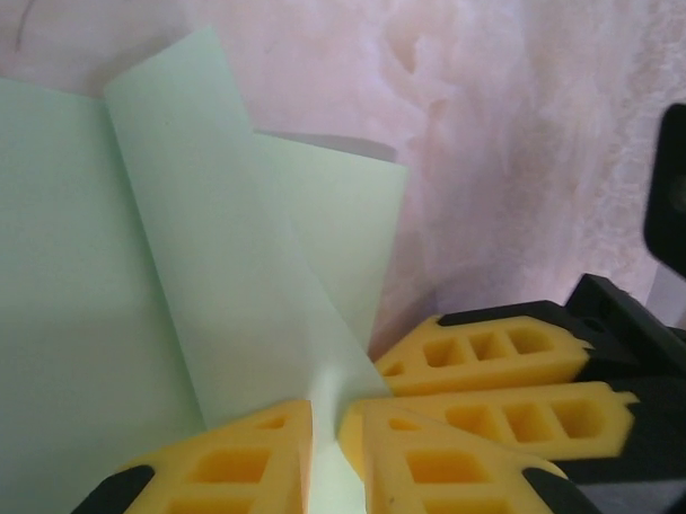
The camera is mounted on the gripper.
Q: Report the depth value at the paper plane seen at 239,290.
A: About 84 mm from the camera.
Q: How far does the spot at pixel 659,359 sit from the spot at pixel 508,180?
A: I get 82 mm.
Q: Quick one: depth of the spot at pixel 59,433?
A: Close to 68 mm.
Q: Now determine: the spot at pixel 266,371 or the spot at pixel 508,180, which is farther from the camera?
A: The spot at pixel 508,180 lies farther out.
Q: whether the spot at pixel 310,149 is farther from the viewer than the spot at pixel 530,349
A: No
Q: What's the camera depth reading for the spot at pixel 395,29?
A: Around 101 mm.
